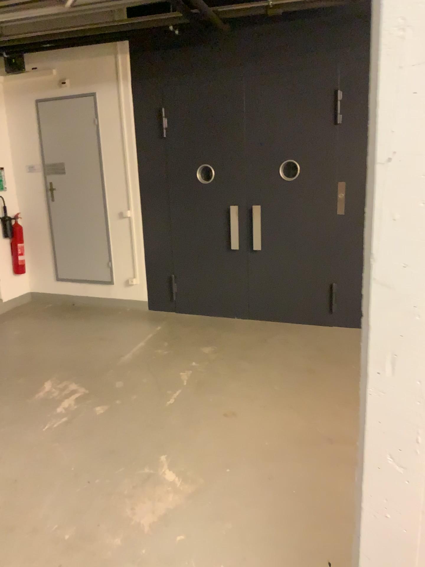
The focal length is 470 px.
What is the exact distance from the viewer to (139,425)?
2996mm

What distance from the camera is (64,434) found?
291cm

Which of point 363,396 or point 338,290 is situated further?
point 338,290

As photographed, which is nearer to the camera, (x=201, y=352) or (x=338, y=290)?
(x=201, y=352)

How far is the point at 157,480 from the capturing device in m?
2.44

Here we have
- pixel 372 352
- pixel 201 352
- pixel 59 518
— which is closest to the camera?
pixel 372 352

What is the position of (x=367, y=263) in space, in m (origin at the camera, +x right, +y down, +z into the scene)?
(0.24, -0.02, 0.72)

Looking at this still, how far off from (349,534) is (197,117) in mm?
3947

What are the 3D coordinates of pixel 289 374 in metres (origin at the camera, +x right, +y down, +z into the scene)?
(0.61, 0.76, 3.69)

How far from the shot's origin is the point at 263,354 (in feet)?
13.5

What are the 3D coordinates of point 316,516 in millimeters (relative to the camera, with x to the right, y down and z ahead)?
(477, 1085, 2154)

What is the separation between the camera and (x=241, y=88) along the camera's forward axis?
4574 millimetres

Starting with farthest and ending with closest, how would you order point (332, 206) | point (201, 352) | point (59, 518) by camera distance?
point (332, 206), point (201, 352), point (59, 518)

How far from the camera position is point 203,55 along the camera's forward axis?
4.66 meters

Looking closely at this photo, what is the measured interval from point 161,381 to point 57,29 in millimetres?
3248

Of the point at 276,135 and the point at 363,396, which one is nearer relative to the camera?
the point at 363,396

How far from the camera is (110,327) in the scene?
4926 mm

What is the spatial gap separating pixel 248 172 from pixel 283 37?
1.25 m

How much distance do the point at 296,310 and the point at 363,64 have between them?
236 cm

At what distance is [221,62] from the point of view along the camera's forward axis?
461cm

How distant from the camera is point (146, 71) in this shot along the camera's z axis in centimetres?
494

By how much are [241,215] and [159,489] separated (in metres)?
3.06

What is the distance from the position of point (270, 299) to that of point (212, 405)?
1920 mm
